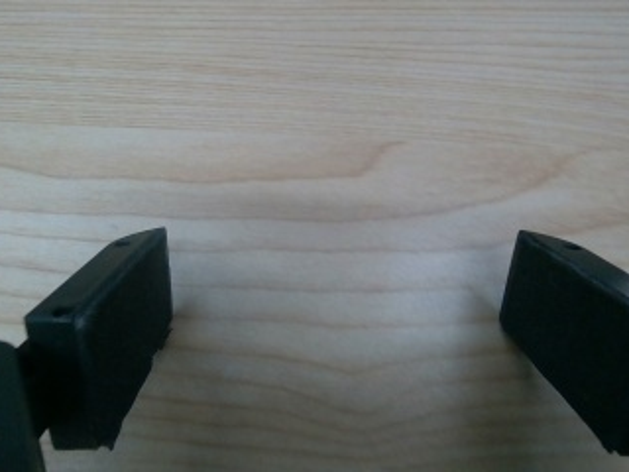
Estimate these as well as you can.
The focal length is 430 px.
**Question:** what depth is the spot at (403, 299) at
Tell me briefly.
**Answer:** The z-distance from the camera to the spot at (403, 299) is 4.2 in.

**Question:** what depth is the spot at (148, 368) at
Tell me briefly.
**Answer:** The z-distance from the camera to the spot at (148, 368) is 3.1 in.

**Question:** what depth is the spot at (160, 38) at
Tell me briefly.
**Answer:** The z-distance from the camera to the spot at (160, 38) is 5.8 in.

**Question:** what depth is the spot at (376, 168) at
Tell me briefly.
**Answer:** The z-distance from the camera to the spot at (376, 168) is 4.9 in.

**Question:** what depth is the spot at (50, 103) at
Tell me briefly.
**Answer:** The z-distance from the camera to the spot at (50, 103) is 5.2 in.

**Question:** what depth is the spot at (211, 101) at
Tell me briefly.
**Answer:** The z-distance from the camera to the spot at (211, 101) is 5.3 in.

